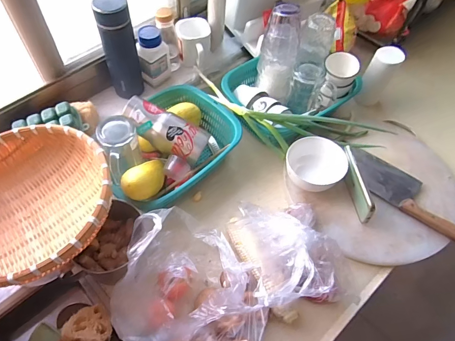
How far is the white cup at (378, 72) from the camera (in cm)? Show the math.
Edge pixels: (397, 46), (360, 104)
Actual size ≈ 17.1 cm
Size in the image = √((397 - 360)² + (104 - 46)²) = 69 px
Focal length ≈ 320 px
Depth = focal length × actual size / size in the image = 320 × 17.1 / 69 = 79.3 cm
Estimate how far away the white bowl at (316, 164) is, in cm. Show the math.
Edge pixels: (285, 164), (348, 164)
Actual size ≈ 13.1 cm
Size in the image = 348 - 285 = 63 px
Depth = focal length × actual size / size in the image = 320 × 13.1 / 63 = 66.5 cm
